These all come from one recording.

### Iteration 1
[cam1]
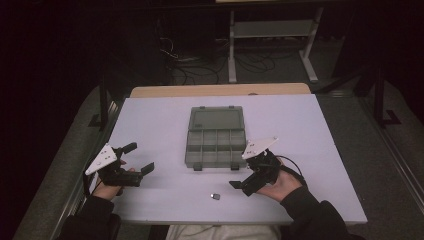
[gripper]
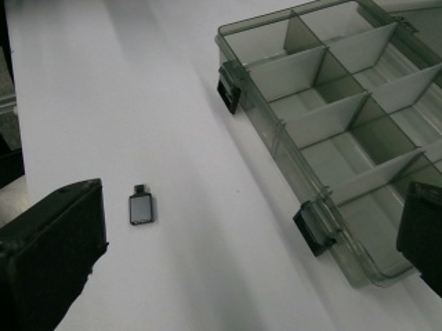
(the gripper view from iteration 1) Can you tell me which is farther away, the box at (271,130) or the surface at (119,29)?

surface at (119,29)

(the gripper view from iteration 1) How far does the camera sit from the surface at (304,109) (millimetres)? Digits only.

236


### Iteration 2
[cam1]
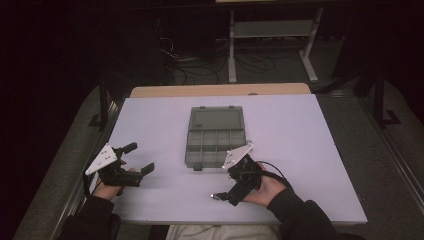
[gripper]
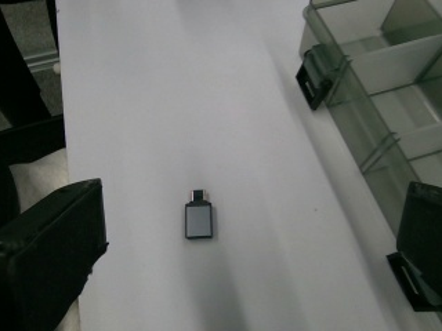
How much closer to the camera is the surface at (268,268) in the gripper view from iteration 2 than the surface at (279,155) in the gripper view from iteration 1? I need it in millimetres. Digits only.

44


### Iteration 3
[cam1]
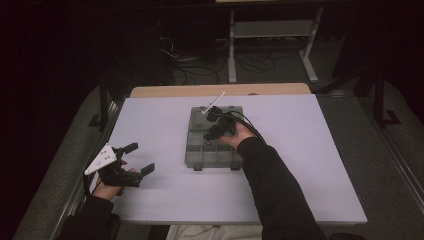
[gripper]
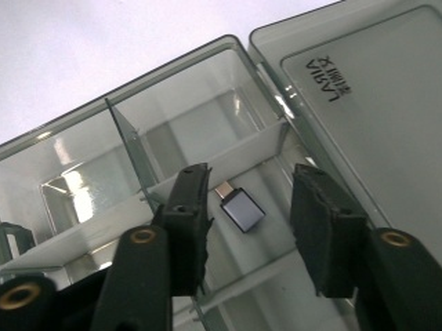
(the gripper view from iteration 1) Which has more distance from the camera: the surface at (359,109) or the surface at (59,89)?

surface at (59,89)

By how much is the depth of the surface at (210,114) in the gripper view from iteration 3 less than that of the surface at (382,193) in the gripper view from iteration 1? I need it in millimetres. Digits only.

29

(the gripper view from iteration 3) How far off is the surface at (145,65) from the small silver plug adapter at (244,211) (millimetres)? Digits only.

109

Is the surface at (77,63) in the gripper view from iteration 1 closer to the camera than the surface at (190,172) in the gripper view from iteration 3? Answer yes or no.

No.

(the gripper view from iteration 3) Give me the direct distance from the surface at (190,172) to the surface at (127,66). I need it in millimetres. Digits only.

120

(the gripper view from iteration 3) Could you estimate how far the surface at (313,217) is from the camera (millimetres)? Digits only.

85

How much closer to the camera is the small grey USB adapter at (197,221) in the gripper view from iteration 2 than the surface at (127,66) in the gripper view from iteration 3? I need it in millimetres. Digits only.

26

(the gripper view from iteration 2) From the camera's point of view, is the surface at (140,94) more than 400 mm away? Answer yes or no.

No.

